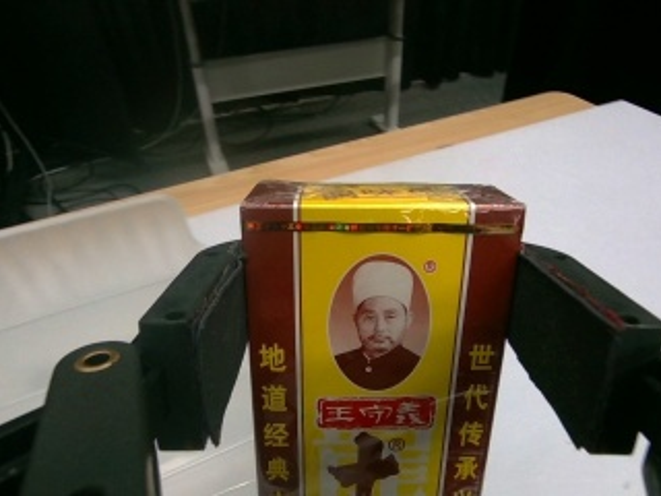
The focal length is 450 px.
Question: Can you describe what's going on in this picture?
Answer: Two dark gripper jaws are on either side of a maroon and yellow box with Chinese writing and an oval portrait of a man in a white hat. Below is a white surface with a wooden edge, and a translucent or whitish plastic item sits to the left. The background is dark, with a light-coloured metal frame and some cables on the floor.

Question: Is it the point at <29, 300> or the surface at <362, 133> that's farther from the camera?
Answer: surface at <362, 133>

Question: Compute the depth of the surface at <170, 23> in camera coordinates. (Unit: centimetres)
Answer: 144.0

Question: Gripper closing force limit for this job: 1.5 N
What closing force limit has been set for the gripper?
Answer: The gripper's closing force limit is set to 1.5 N.

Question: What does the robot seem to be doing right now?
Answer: Gripping a packaged box

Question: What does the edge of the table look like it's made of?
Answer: The table's edge looks like it's made of light-coloured wood.

